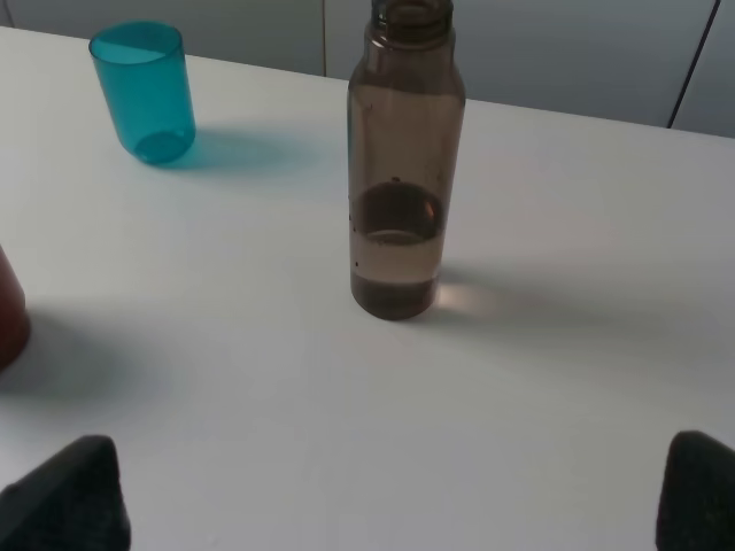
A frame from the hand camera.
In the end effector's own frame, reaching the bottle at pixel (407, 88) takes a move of 23 mm right, 27 mm up and 251 mm forward.
